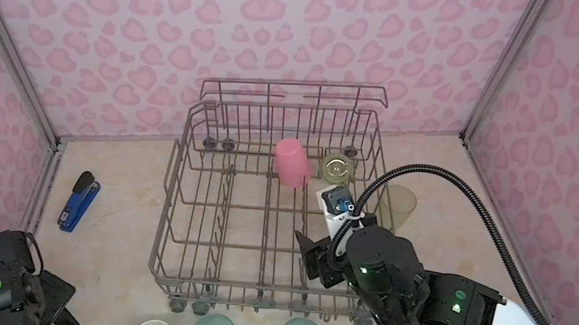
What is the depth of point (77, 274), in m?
0.97
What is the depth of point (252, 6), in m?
0.98
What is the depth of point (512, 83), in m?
1.06
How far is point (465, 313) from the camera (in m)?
0.47
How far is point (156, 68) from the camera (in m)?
1.09
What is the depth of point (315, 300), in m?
0.89
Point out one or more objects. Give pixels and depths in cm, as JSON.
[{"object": "olive translucent cup", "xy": [402, 198], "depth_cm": 98.4}]
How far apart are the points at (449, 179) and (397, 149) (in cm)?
71.2
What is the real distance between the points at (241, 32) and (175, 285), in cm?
59.4
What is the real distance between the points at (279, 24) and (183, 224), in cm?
52.1
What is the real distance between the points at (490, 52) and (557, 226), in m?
0.43
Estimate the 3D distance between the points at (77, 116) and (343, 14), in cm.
74.3
